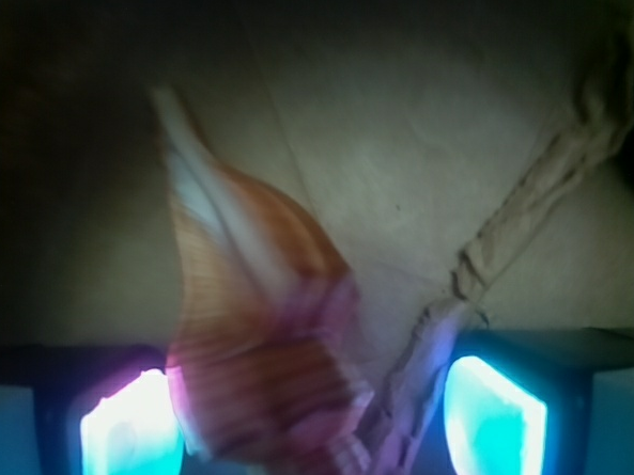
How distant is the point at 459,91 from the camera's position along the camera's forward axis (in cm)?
6.3

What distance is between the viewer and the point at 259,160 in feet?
0.226

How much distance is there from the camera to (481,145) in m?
0.062

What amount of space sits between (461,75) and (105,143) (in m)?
0.074

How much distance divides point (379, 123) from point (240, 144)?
0.027m

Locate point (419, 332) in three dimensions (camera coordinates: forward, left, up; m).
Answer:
(0.065, -0.019, -0.017)

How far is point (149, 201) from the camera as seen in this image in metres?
0.074

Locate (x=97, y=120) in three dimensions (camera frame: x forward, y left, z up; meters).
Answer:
(0.075, 0.049, 0.027)

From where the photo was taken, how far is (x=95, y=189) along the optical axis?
0.075 metres

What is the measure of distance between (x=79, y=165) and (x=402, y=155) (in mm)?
70

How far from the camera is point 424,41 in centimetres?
6.4

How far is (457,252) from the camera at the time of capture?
0.063 metres

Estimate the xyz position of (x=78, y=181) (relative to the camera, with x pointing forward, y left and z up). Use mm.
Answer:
(75, 54, 13)

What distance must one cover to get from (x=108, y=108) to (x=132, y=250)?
3.2cm

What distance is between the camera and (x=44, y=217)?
7.6 cm

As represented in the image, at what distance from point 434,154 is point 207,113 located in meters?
0.045

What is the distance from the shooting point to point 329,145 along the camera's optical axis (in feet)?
0.217
